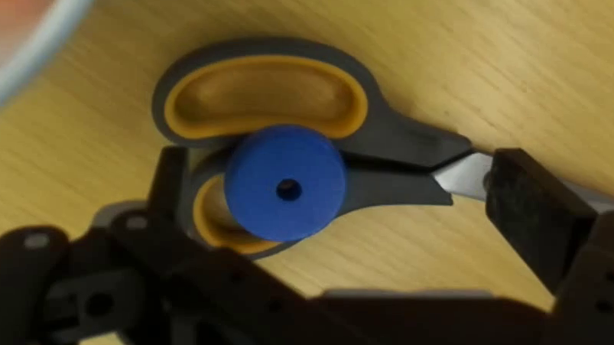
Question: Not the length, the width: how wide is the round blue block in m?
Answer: ~0.035 meters

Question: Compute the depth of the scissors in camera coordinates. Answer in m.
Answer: ~0.181 meters

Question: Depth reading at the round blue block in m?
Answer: ~0.162 meters

